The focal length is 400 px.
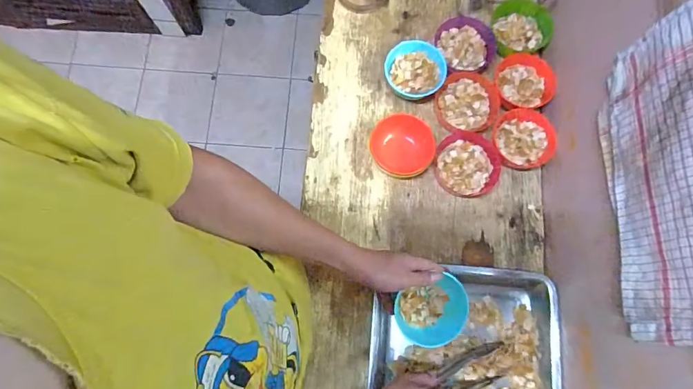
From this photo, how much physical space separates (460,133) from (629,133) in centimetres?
27.4

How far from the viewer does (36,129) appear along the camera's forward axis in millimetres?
217

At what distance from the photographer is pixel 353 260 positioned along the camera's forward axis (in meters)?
0.513

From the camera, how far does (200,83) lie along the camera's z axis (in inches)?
63.11

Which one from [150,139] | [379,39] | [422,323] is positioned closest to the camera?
[150,139]

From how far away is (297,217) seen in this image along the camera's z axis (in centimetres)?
48.6

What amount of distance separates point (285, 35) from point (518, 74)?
1.132 m

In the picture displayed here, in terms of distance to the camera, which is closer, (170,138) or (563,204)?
(170,138)

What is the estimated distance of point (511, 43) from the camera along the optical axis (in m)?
0.781

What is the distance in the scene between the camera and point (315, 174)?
2.421ft

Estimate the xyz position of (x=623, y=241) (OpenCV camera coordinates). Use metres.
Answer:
(0.343, 0.058, 0.491)

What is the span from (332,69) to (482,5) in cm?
34.5

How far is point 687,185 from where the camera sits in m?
0.416

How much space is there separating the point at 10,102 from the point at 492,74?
737mm

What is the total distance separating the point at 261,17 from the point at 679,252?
1.643 metres

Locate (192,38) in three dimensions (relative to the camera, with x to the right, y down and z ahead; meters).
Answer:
(-0.625, -0.636, 1.617)

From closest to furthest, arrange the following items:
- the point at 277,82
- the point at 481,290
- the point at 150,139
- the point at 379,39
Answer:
1. the point at 150,139
2. the point at 481,290
3. the point at 379,39
4. the point at 277,82

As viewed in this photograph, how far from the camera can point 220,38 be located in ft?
5.357

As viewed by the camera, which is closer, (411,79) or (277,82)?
(411,79)

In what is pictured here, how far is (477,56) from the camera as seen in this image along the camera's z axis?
764mm

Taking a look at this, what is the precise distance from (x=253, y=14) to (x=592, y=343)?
1.641 metres

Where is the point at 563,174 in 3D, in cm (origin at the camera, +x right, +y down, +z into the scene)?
(38.1, -3.5, 69.7)

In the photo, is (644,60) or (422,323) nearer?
(644,60)
